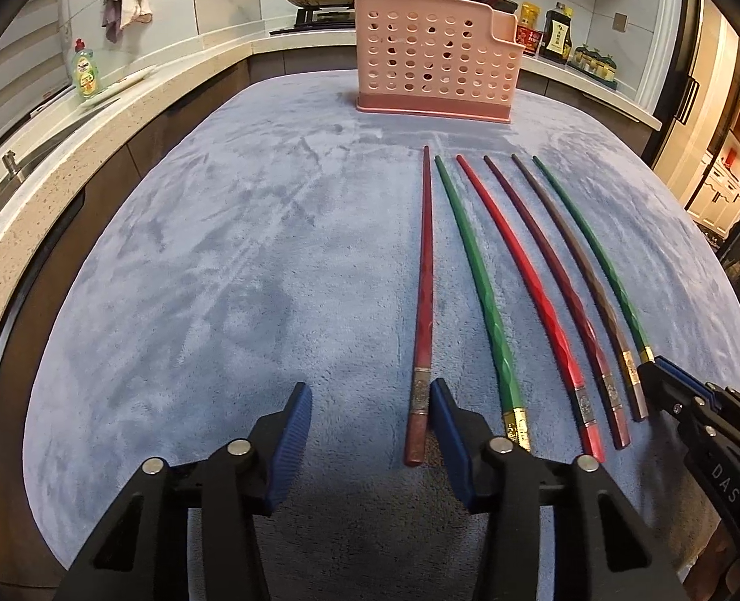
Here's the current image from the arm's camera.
Relative to point [409, 232], how far back does point [135, 139] sit? In metres, please. -> 0.091
How far is point [611, 346] from where the picture was taken? In metres, please. -> 0.130
Point [594, 449] is how far from the camera? In metres, please. -> 0.096
Determine whether point [618, 230] is located at a distance greater than 0.1 metres from the camera. Answer yes or no. -> yes
Which one is more distant from the lens: point [278, 331] or point [271, 252]? -> point [271, 252]
Point [611, 346] to point [271, 252], how far? In metres, please. -> 0.200
